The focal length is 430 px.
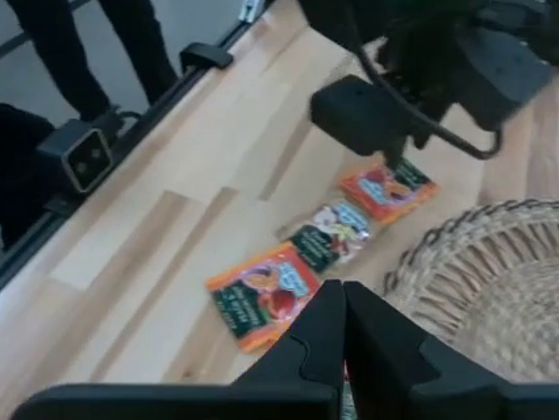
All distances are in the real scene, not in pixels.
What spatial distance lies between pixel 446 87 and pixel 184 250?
0.231m

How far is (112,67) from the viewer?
1865mm

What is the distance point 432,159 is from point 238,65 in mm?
248

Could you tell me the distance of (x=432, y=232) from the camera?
0.364 meters

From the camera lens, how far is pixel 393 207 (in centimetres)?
38.0

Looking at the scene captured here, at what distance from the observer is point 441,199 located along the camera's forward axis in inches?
15.43

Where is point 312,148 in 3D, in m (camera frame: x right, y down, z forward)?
(0.033, -0.061, 0.426)

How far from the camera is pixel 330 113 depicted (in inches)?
11.31

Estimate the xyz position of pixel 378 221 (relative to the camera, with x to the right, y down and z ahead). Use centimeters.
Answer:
(8.7, 1.1, 37.1)

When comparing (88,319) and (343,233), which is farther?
(343,233)

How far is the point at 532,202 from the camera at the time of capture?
38.9 centimetres

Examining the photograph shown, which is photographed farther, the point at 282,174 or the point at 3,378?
the point at 282,174

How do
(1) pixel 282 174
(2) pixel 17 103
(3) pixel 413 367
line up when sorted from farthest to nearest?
(2) pixel 17 103
(1) pixel 282 174
(3) pixel 413 367

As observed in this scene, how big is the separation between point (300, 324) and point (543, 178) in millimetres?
430

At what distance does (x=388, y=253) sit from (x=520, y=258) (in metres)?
0.115

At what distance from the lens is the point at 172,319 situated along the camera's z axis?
1.022 feet

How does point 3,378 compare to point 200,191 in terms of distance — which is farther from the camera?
point 200,191

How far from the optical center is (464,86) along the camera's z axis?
0.271 metres

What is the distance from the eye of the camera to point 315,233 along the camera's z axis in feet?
1.177

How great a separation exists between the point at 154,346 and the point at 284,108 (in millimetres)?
277

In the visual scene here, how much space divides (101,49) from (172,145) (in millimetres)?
1790

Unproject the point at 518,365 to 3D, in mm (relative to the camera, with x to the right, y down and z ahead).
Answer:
(173, 112, 294)

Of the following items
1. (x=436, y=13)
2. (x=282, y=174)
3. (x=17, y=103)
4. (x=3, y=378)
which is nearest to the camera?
(x=436, y=13)
